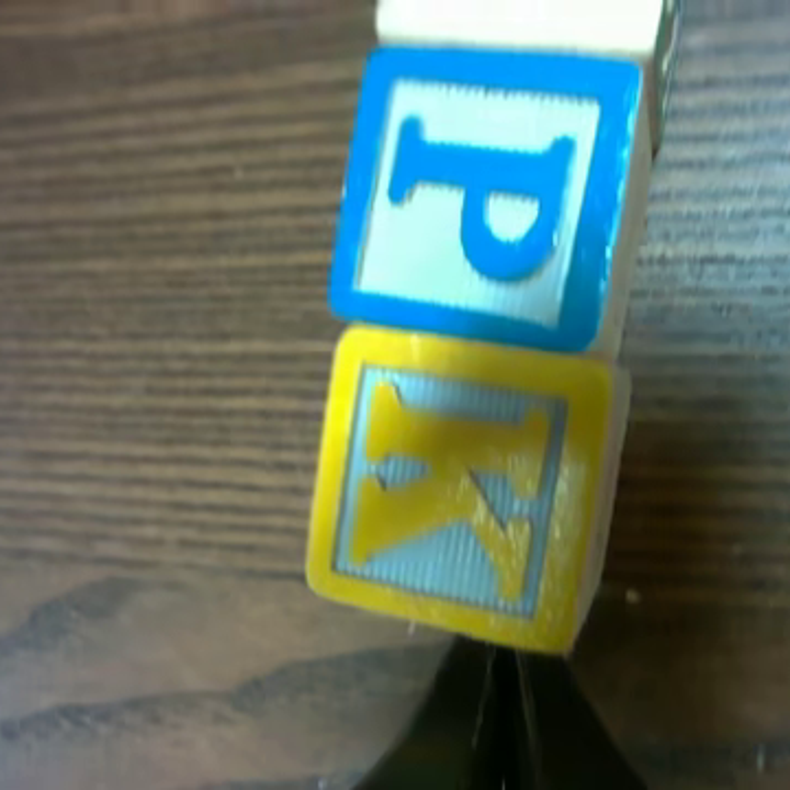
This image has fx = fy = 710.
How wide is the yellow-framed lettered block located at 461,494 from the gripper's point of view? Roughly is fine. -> 31 millimeters
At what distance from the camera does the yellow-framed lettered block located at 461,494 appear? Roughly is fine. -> 74 millimeters
